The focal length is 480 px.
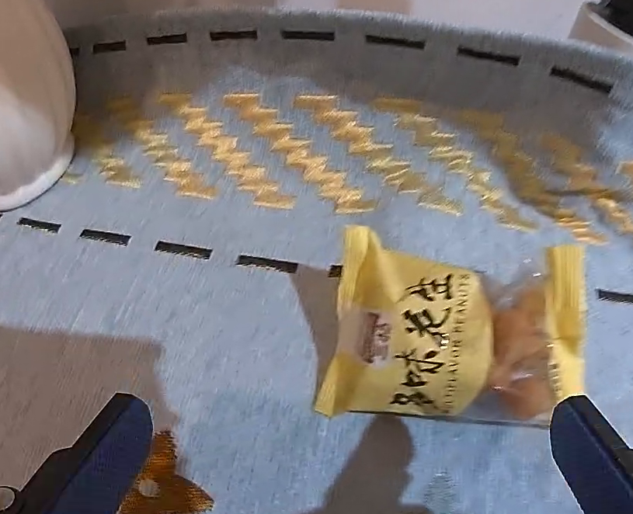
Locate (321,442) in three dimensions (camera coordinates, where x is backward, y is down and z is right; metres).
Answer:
(-0.157, 0.065, 0.001)

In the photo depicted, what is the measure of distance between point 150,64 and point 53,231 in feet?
0.335

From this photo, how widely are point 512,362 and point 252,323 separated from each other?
0.099 metres

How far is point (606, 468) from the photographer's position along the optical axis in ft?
0.244

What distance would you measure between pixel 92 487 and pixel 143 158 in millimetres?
194

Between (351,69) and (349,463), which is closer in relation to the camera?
(349,463)

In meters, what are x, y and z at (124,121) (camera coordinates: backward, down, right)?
(-0.246, -0.076, -0.109)

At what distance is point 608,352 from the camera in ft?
0.541

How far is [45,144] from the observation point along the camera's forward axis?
203 mm

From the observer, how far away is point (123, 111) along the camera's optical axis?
0.808 feet

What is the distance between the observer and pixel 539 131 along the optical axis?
18.9 centimetres

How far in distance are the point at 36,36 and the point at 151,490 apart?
0.639 feet

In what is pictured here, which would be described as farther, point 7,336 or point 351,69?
point 351,69

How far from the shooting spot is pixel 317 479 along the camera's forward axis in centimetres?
14.8

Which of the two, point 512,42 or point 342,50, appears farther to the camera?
point 342,50

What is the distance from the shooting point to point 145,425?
4.12 inches

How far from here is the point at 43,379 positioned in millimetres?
162
